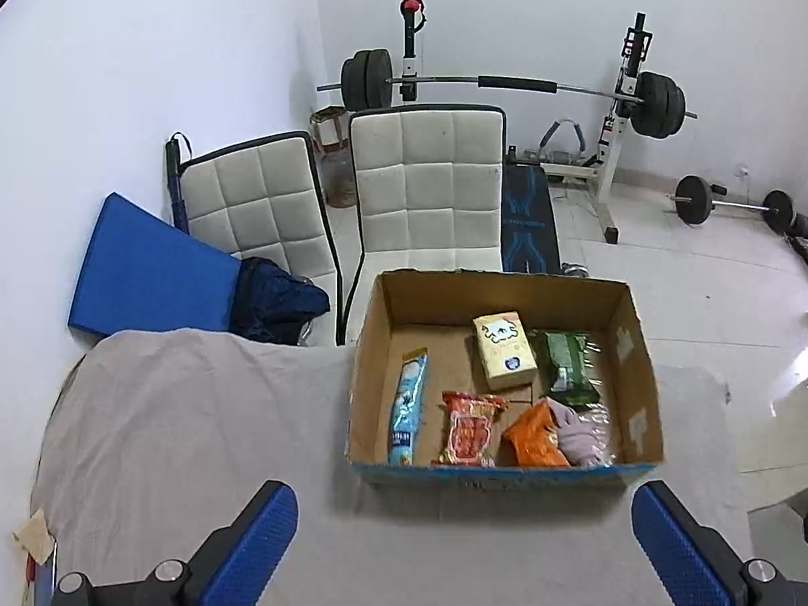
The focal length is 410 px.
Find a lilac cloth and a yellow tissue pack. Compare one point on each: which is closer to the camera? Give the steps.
Lilac cloth: pixel (577, 434), depth ≈ 44.1 cm
Yellow tissue pack: pixel (505, 351), depth ≈ 49.6 cm
Compare the depths: 44.1 < 49.6
Closer to the camera: lilac cloth
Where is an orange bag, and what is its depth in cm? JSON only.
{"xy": [535, 439], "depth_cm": 43.0}
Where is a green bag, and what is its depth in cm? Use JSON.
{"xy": [567, 359], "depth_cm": 48.7}
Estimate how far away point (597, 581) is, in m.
0.393
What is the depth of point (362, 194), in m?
0.946
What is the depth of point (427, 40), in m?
1.411
